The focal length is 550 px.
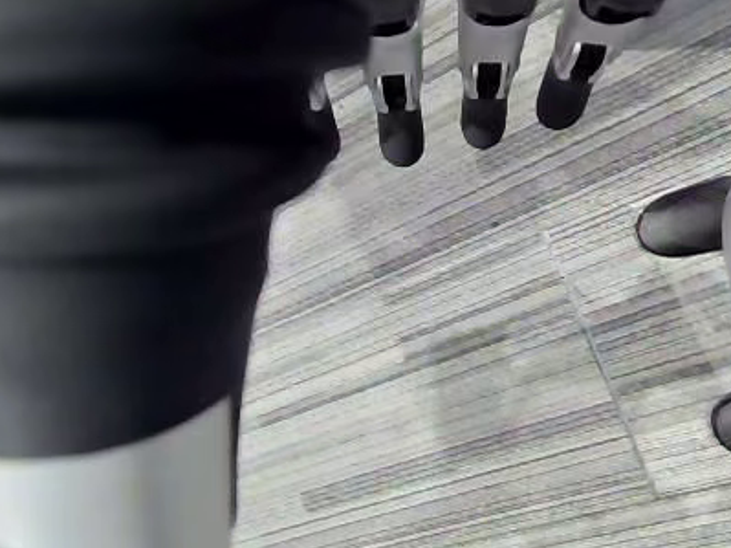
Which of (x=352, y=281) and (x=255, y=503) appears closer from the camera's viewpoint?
(x=352, y=281)

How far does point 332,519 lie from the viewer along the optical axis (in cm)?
81.9

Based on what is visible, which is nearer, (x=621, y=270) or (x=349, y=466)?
(x=621, y=270)

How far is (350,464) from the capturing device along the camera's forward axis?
2.611 ft

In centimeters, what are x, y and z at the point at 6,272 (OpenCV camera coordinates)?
(-2.8, 0.0, 4.6)

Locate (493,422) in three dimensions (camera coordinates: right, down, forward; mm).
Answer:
(163, 187, 691)

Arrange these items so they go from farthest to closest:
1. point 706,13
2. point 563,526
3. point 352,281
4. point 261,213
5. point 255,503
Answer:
1. point 255,503
2. point 352,281
3. point 563,526
4. point 706,13
5. point 261,213

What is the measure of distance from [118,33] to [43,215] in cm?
1.5

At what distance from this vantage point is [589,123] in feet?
2.003

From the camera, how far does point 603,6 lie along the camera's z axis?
101mm

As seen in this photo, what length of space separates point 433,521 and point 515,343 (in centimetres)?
27.2

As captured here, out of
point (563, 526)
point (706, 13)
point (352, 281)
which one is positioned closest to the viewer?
point (706, 13)

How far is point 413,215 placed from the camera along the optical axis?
719mm

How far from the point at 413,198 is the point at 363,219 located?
0.078m

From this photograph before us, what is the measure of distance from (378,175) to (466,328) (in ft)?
0.772

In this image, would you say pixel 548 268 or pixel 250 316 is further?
pixel 548 268

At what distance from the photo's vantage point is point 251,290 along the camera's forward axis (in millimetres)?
62

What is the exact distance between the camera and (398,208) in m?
0.728

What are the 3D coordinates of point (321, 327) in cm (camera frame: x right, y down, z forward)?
(-6.1, 7.5, 79.8)

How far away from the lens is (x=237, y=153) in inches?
1.96

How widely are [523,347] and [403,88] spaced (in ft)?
1.817

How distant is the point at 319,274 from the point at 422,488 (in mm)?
323

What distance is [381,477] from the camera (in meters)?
0.773
